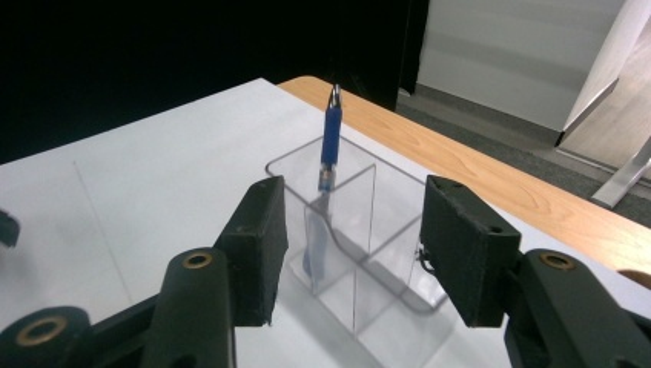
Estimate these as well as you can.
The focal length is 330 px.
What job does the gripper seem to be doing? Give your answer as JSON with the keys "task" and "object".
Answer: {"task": "putting a pen into a clear organizer or taking it out", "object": "blue pen"}
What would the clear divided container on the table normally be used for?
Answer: It is normally used for keeping small items such as stationery sorted and upright.
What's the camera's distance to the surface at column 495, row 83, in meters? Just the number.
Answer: 1.54
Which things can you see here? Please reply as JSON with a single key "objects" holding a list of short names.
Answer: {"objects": ["blue pen", "clear divided organizer", "white table covering", "wooden table edge", "black gripper fingers", "dark carpet", "pale wall"]}
